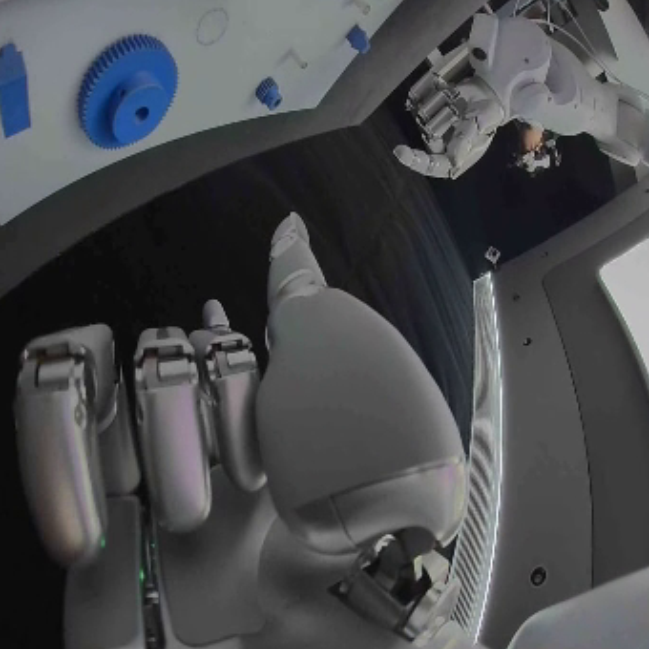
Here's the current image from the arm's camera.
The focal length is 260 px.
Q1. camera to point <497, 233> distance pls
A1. 2854 millimeters

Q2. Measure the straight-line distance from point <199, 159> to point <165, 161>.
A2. 53 millimeters

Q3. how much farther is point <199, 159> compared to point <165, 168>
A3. 36 millimeters

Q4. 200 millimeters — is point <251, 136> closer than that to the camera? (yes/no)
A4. no

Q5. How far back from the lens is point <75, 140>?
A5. 84 millimeters

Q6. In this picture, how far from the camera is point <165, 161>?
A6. 180 millimeters

